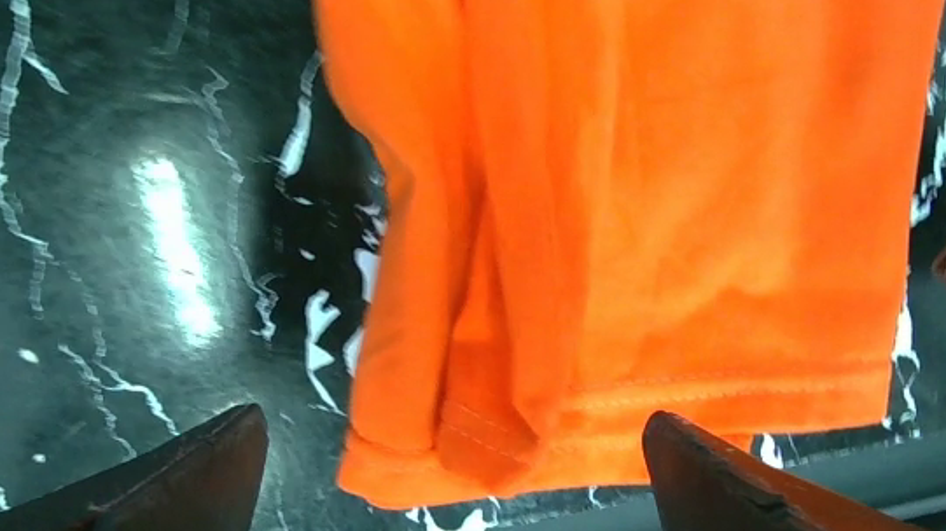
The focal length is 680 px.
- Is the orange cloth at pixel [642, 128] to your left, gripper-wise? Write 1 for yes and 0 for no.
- 0
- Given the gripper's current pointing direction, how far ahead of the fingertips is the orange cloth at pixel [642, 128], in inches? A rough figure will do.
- 3 inches
